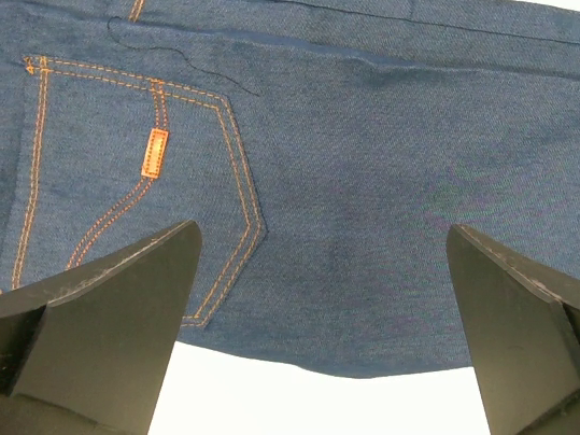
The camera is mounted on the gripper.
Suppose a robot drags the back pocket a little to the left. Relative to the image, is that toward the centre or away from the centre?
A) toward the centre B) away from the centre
B
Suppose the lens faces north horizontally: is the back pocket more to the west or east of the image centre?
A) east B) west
B
